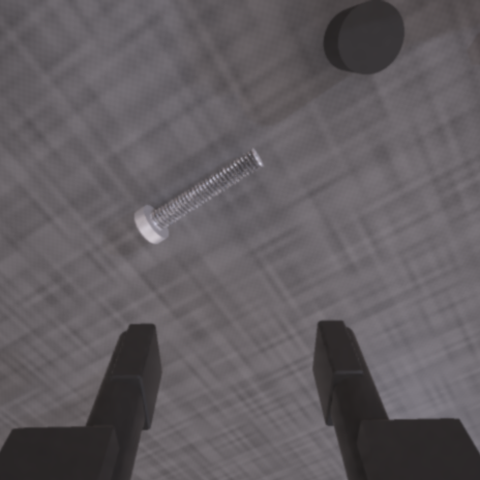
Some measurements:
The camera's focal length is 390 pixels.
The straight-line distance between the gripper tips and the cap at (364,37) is 4in.
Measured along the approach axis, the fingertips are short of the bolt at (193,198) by 2in.
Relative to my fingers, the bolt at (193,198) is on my left.
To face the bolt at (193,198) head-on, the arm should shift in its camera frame up.
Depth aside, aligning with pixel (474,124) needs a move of 4in right and 2in up.
